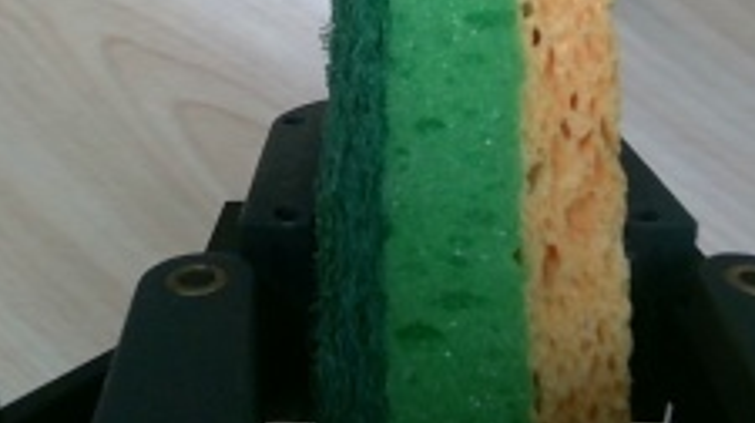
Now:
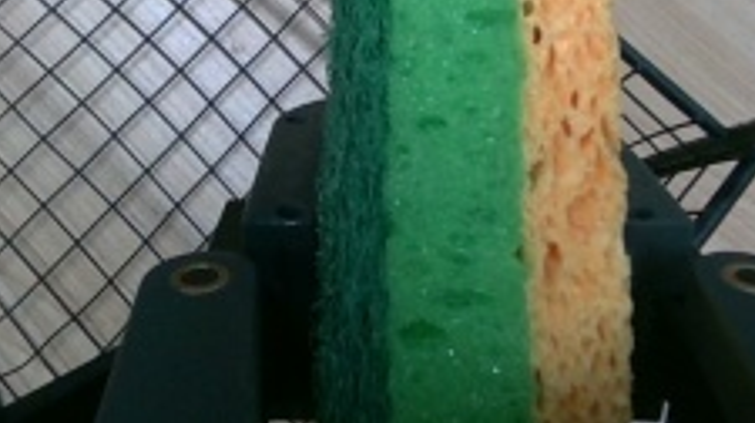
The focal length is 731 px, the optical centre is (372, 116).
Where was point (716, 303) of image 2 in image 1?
on the gripper
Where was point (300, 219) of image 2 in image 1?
on the gripper
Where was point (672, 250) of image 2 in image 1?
on the gripper
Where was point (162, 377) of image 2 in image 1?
on the gripper
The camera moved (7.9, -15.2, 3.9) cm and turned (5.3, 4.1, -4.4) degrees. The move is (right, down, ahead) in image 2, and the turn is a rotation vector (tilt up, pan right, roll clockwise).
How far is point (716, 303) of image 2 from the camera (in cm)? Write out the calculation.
Same point in image 1: it moves with the camera, so can't triangulate
Depth by eye ≈ 7.0 cm
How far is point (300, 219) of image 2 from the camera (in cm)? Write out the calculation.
Same point in image 1: it moves with the camera, so can't triangulate
Depth by eye ≈ 8.1 cm
